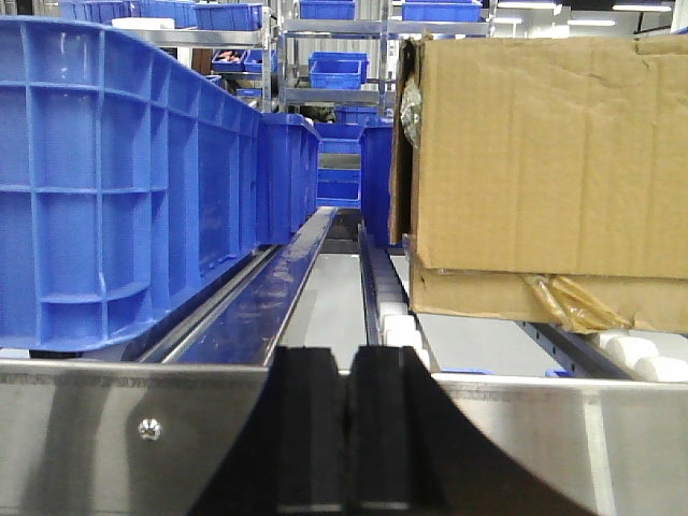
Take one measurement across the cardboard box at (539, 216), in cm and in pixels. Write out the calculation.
Physical span ≈ 19.1 cm
Opposite edges: (539, 40), (539, 321)
Apparent span = 321 − 40 = 281 px
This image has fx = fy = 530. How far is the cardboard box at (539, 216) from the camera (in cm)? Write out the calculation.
Distance = focal length × physical span ÷ apparent span = 530 × 19.1 ÷ 281 = 36.0 cm
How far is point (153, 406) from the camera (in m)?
0.225
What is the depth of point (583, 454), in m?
0.227
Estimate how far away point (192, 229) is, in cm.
39.1
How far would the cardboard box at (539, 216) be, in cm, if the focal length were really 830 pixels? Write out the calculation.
Distance = focal length × physical span ÷ apparent span = 830 × 19.1 ÷ 281 = 56.4 cm
